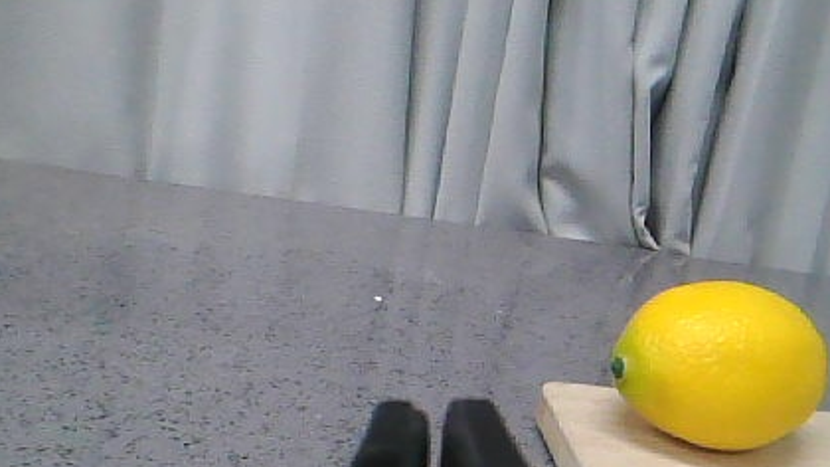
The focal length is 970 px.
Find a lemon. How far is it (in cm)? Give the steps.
Pixel: (720, 361)
Edge pixels: (633, 318), (815, 410)
Span in the image = sqrt((815 - 633)^2 + (410 - 318)^2) = 204 px
Physical span ≈ 7.7 cm
Depth = focal length * physical span / span in the image = 970 * 7.7 / 204 = 36.6 cm
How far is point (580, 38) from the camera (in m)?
0.727
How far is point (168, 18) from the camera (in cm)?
73.3
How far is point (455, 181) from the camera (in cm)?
74.9
